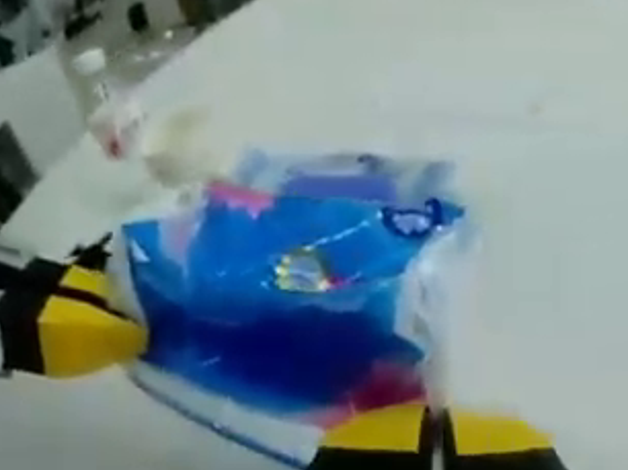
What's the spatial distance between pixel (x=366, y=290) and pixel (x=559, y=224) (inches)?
About 9.4 inches apart.

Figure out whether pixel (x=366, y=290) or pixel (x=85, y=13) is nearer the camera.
Looks like pixel (x=366, y=290).

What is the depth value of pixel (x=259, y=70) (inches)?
Looks like 25.2 inches.

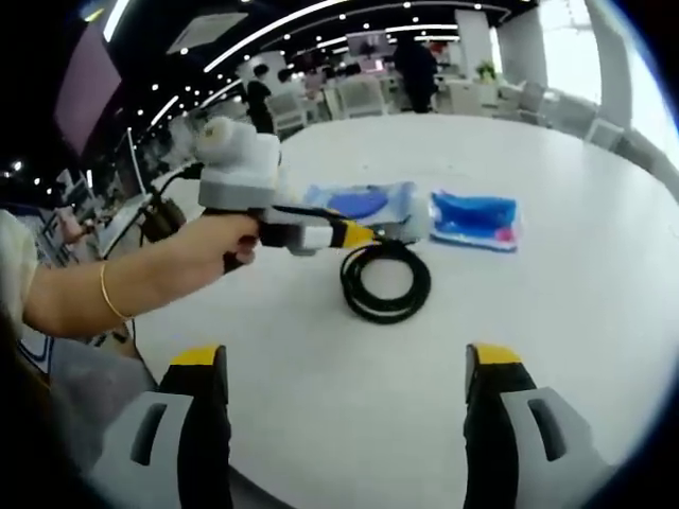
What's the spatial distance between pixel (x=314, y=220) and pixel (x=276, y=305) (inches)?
About 5.4 inches apart.

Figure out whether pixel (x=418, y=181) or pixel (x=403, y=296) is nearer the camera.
Looks like pixel (x=403, y=296).

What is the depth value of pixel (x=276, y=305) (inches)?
Looks like 11.0 inches.

